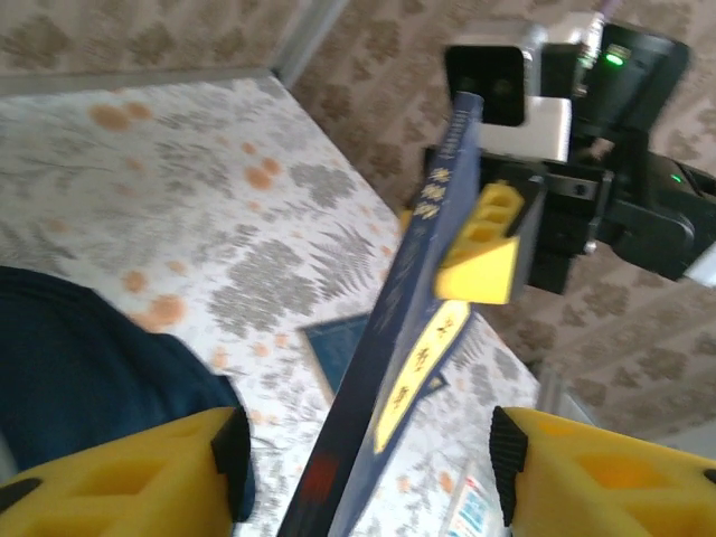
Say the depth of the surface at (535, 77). 19.5 cm
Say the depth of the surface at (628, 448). 7.0 cm
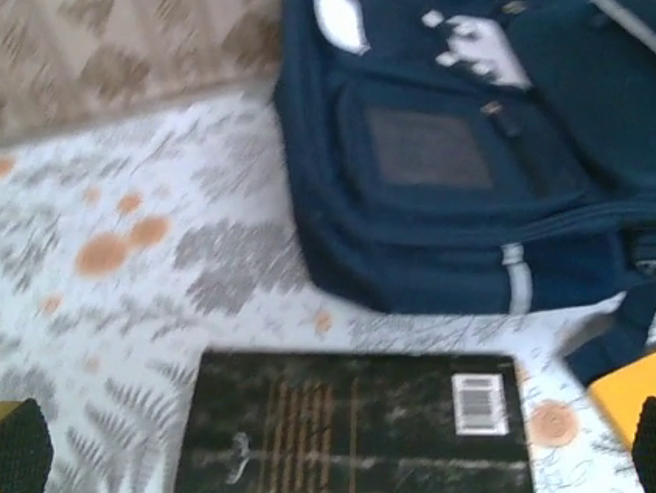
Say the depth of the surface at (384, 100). 43.4 cm
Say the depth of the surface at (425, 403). 38.3 cm
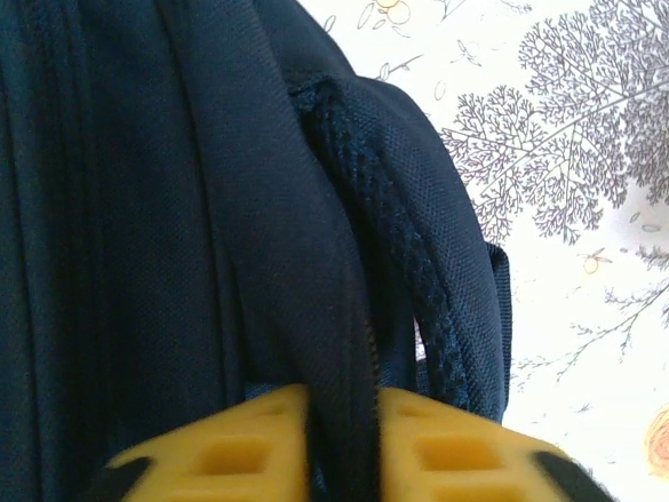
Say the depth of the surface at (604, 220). 17.9 cm
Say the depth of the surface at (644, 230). 18.4 cm
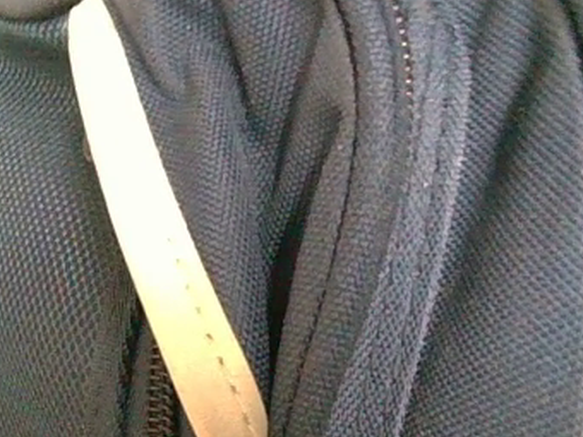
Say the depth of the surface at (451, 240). 9.1 cm
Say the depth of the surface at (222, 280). 8.6 cm
